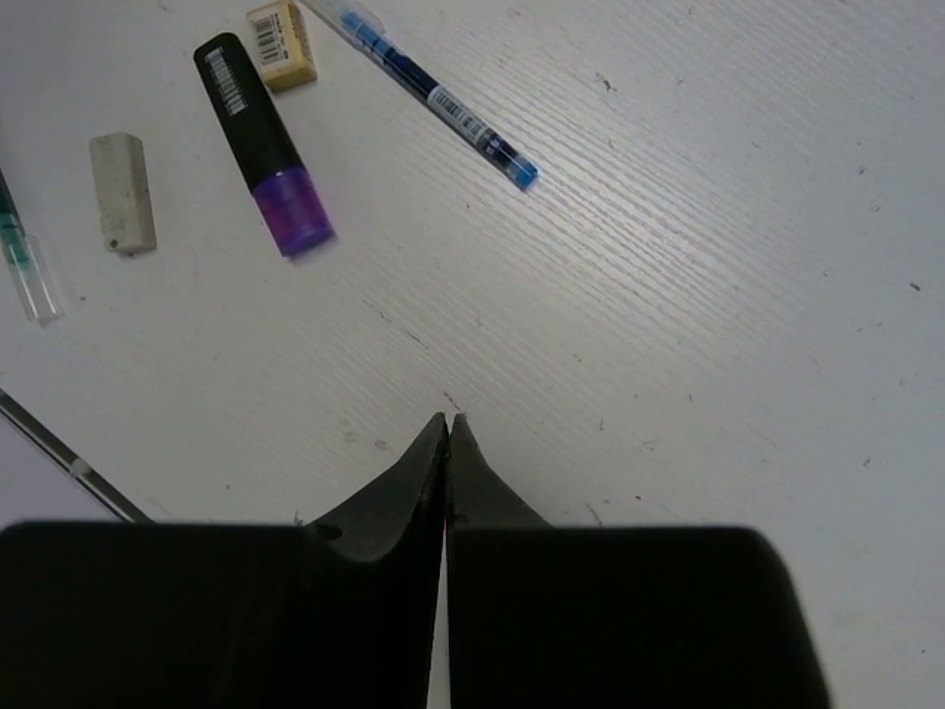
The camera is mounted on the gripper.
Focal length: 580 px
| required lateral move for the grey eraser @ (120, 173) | left |
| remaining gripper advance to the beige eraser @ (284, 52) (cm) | 18.6 |
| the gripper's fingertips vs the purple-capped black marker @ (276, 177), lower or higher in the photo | lower |
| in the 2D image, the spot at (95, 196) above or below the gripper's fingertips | above |
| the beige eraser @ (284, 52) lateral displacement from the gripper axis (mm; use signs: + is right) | -79 |
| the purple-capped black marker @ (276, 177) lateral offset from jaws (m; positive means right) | -0.081 |
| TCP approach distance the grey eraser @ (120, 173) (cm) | 15.9 |
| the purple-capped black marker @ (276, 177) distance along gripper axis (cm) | 14.2 |
